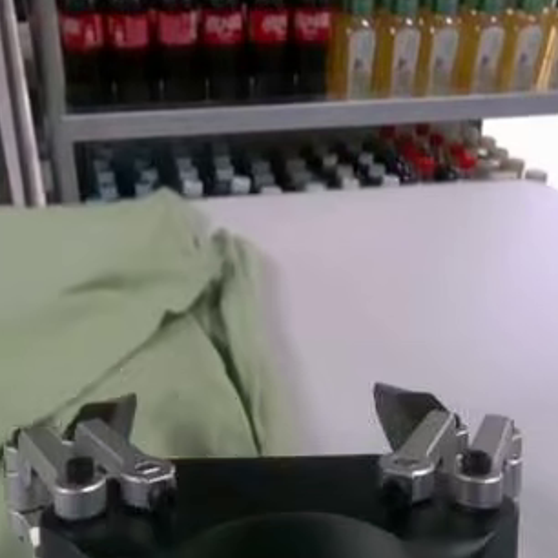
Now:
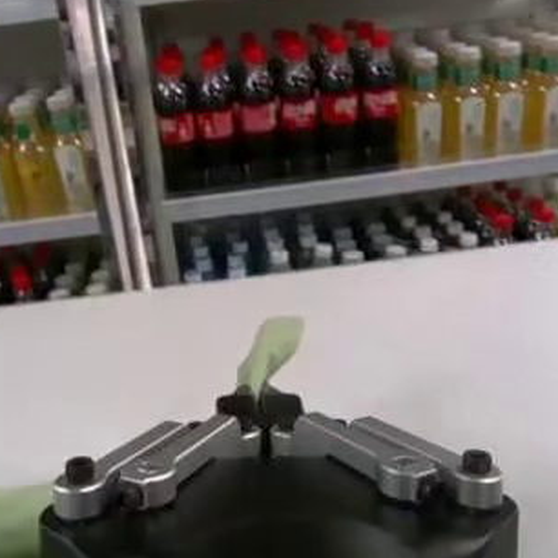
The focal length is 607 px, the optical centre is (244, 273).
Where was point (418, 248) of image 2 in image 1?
[339, 187]
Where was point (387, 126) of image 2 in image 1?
[317, 52]
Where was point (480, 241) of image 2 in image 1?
[402, 184]
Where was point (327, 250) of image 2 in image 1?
[244, 184]
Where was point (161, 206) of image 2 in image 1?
[61, 122]
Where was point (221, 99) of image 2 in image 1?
[136, 2]
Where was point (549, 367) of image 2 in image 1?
[521, 319]
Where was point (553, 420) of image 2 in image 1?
[535, 382]
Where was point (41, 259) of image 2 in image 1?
out of view
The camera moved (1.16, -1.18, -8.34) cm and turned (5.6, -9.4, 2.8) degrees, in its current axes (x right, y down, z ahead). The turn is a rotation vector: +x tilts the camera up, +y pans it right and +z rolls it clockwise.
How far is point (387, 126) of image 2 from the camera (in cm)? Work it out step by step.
Same point in image 1: (317, 52)
Lens distortion: small
Without the rotation = (317, 52) rotated by (-5.6, 9.4, -2.8) degrees = (407, 106)
Disparity in x = 407 - 387 = 20 px
Pixels from centre = 407 - 244 = 163 px
Depth = (focal length × move right - pixels from centre × move ahead) / disparity = (607 × 1.16 - 163 × (-8.34)) / 20 = (704.12 - (-1359.42)) / 20 = 2063.54 / 20 = 103.2 cm
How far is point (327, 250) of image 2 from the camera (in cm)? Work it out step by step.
Same point in image 1: (244, 184)
Lens distortion: small
Without the rotation = (244, 184) rotated by (-5.6, 9.4, -2.8) degrees = (341, 241)
Disparity in x = 341 - 327 = 14 px
Pixels from centre = 341 - 244 = 97 px
Depth = (focal length × move right - pixels from centre × move ahead) / disparity = (607 × 1.16 - 97 × (-8.34)) / 14 = (704.12 - (-808.98)) / 14 = 1513.1 / 14 = 108.1 cm
